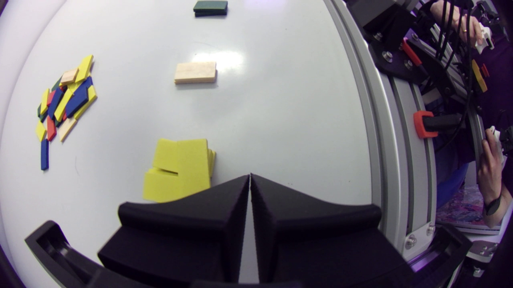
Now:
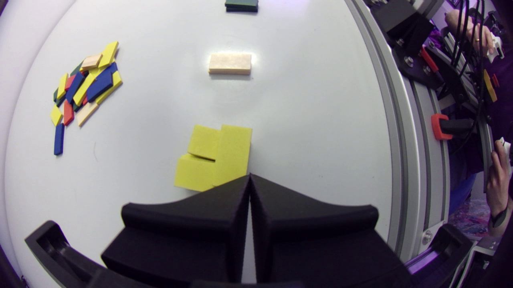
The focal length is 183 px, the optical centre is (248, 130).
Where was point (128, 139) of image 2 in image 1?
[104, 152]
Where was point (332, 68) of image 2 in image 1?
[303, 69]
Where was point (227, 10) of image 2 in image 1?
[196, 15]
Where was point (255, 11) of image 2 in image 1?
[224, 14]
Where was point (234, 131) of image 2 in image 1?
[195, 143]
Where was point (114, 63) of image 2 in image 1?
[89, 77]
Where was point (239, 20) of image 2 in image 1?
[207, 25]
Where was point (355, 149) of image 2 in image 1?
[329, 153]
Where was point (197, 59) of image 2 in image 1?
[167, 68]
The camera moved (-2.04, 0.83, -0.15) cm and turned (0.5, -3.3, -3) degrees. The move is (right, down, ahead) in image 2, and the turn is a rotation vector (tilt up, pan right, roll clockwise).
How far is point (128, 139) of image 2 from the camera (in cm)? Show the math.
Same point in image 1: (104, 152)
Lens distortion: too large to triangulate
Depth ≈ 14.9 cm
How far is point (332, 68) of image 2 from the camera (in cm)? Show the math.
Same point in image 1: (303, 69)
Lens distortion: too large to triangulate
Depth ≈ 17.5 cm
